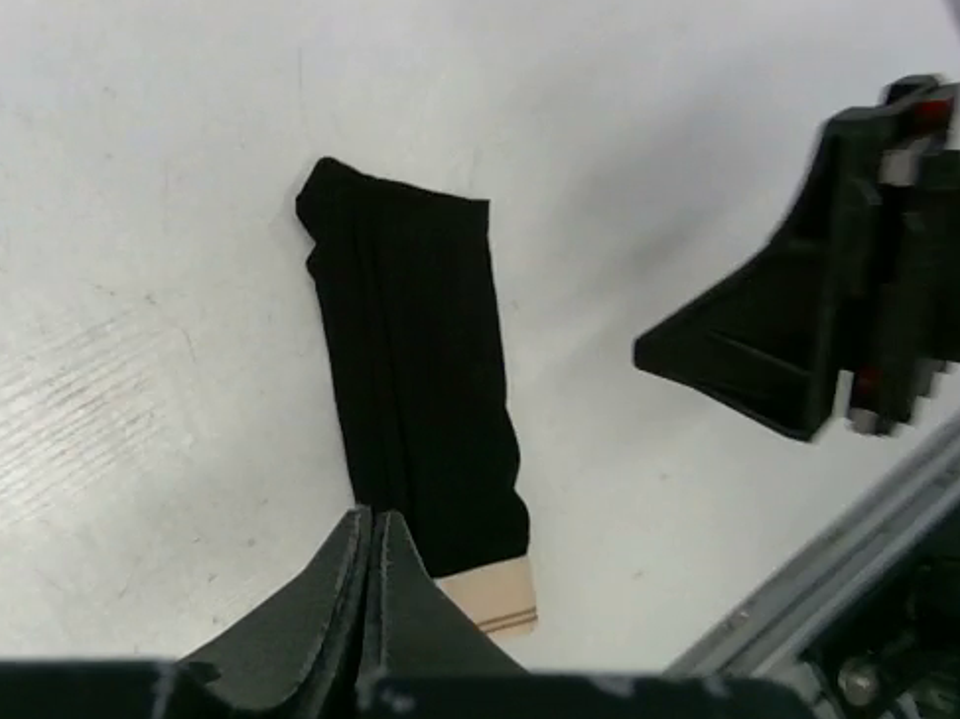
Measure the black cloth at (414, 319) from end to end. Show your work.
Real size ≈ 19.6 cm
Edge pixels: (387, 182), (464, 570)
Apparent size = √((464 − 387)² + (570 − 182)²) = 396 px
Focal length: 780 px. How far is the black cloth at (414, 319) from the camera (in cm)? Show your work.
Distance = focal length × real size / apparent size = 780 × 19.6 / 396 = 38.6 cm
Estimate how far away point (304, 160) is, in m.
0.375
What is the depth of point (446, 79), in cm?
39.9
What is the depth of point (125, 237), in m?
0.349
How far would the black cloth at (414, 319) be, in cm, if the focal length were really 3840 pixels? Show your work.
Distance = focal length × real size / apparent size = 3840 × 19.6 / 396 = 190.1 cm
